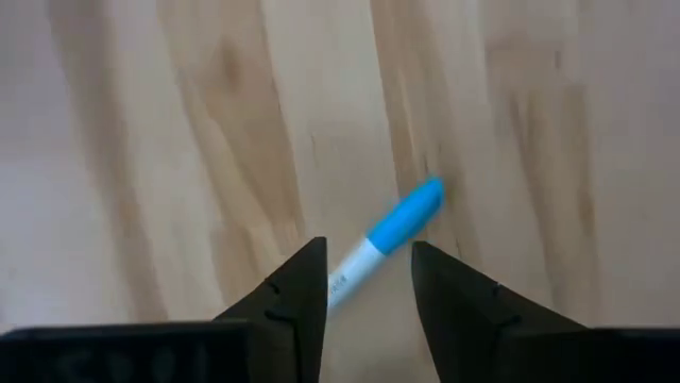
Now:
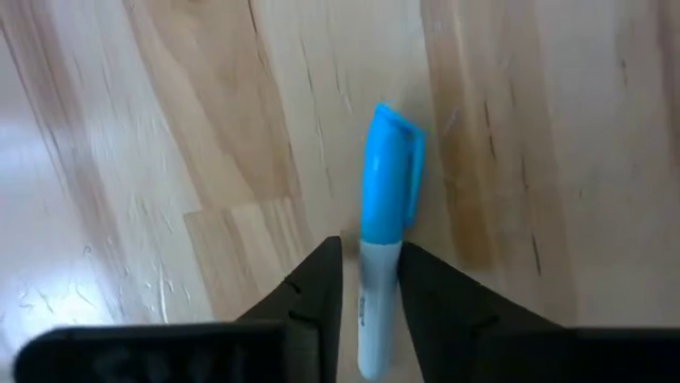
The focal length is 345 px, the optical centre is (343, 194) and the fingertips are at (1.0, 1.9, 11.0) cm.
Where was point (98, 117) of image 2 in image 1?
[143, 160]
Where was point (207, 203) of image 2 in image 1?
[229, 223]
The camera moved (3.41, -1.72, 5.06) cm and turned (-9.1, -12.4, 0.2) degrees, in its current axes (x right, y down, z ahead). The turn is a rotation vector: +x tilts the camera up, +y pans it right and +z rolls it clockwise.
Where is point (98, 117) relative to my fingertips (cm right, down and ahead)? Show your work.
Same point in image 1: (143, 160)
Lens distortion: small
Without the rotation = (143, 160) rotated by (9.1, 12.4, -0.2) degrees = (229, 110)
Disparity in x = 229 − 98 = 131 px
Pixels from centre = 229 − 343 = -114 px
Depth = (focal length × move right − pixels from centre × move ahead) ÷ disparity = (345 × 3.41 − (-114) × 5.06) ÷ 131 = (1176.45 − (-576.84)) ÷ 131 = 1753.29 ÷ 131 = 13.4 cm
Right of the camera = (x − centre x) × depth ÷ focal length = (98 − 343) × 13.4 ÷ 345 = -9.5 cm
Down from the camera = (y − centre y) × depth ÷ focal length = (117 − 194) × 13.4 ÷ 345 = -3.0 cm
Offset = (right, down, depth) − fingertips = (-9.5, -3.0, 13.4) − (1.0, 1.9, 11.0) = (-10.5, -4.9, 2.4) cm
If I closed now, would that point be between the fingertips? no
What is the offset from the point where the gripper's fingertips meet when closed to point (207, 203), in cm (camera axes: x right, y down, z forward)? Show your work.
Same point in image 1: (229, 223)
Lens distortion: small
Without the rotation = (229, 223) rotated by (9.1, 12.4, -0.2) degrees = (308, 168)
Disparity in x = 308 − 207 = 101 px
Pixels from centre = 308 − 343 = -35 px
Depth = (focal length × move right − pixels from centre × move ahead) ÷ disparity = (345 × 3.41 − (-35) × 5.06) ÷ 101 = (1176.45 − (-177.1)) ÷ 101 = 1353.55 ÷ 101 = 13.4 cm
Right of the camera = (x − centre x) × depth ÷ focal length = (207 − 343) × 13.4 ÷ 345 = -5.3 cm
Down from the camera = (y − centre y) × depth ÷ focal length = (203 − 194) × 13.4 ÷ 345 = 0.3 cm
Offset = (right, down, depth) − fingertips = (-5.3, 0.3, 13.4) − (1.0, 1.9, 11.0) = (-6.3, -1.6, 2.4) cm
If I closed now, would that point be between the fingertips? no
